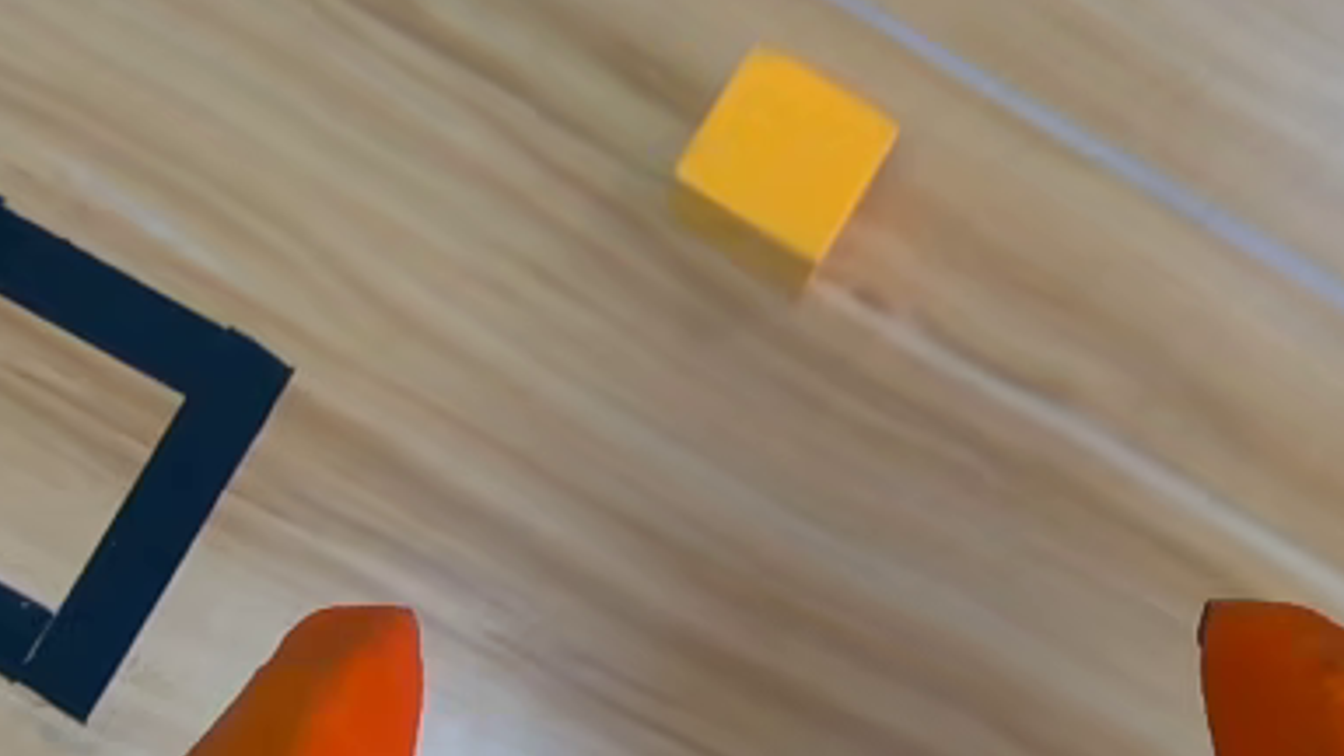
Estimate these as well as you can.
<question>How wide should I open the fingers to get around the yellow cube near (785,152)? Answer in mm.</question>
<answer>Just about 39mm.</answer>
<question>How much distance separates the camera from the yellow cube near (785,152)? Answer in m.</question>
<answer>Roughly 0.315m.</answer>
